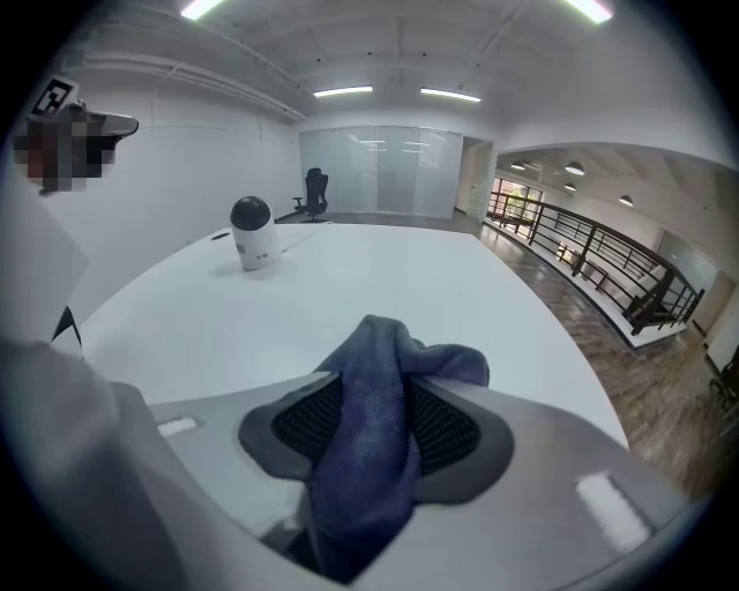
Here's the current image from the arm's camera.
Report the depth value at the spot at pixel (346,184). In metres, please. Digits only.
3.81
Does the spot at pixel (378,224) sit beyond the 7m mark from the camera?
No
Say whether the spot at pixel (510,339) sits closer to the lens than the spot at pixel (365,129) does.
Yes
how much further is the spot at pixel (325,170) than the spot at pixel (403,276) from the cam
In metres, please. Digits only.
3.40
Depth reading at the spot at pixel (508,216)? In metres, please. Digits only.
3.75
